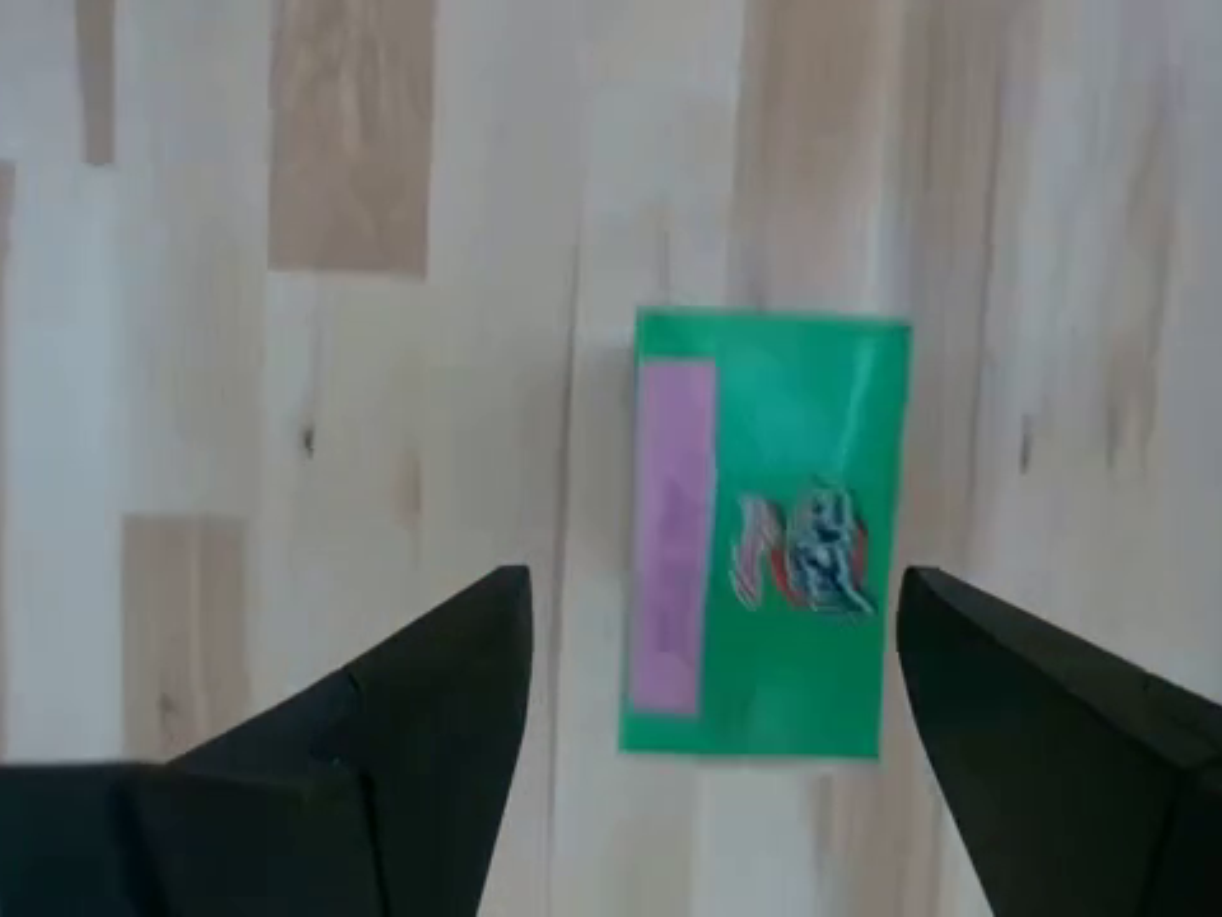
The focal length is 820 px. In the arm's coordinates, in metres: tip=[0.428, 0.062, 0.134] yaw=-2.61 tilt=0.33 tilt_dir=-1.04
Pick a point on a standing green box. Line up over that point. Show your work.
Standing green box: at (767, 531)
Where the gripper would land: (710, 586)
Gap right in the picture ≈ 0.009 m
Gap up in the picture ≈ 0.009 m
Picture right, in the arm's axes = (cos(yaw), sin(yaw)) = (cos(-2.61), sin(-2.61)) = (-0.862, -0.507)
Picture up, in the arm's axes = (-sin(yaw), cos(yaw)) = (0.507, -0.862)
Move = gap right × picture right + gap up × picture up = 0.009 × (-0.862, -0.507) + 0.009 × (0.507, -0.862) = (-0.003, -0.012) m
New position = tip + move = (0.428, 0.062) + (-0.003, -0.012) = (0.425, 0.050) m
Length of the move = √((-0.003)² + (-0.012)²) = 0.012 m
Lined up before moving (within 0.02 m)? 0.012 < 0.02, so yes
